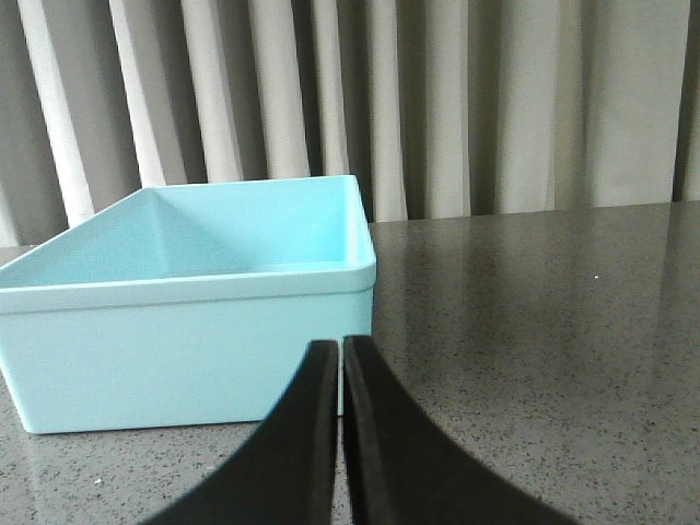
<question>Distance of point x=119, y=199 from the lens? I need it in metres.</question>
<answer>Its depth is about 0.797 metres.</answer>
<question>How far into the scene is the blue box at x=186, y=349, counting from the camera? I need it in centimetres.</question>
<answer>I'd estimate 31.5 centimetres.</answer>
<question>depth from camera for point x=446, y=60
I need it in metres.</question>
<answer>Close to 0.700 metres.</answer>
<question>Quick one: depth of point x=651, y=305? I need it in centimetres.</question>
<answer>Somewhere near 46.3 centimetres.</answer>
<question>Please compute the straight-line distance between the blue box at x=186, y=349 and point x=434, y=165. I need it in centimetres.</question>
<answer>Roughly 51.7 centimetres.</answer>
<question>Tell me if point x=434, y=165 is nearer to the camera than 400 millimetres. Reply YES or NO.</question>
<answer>NO</answer>
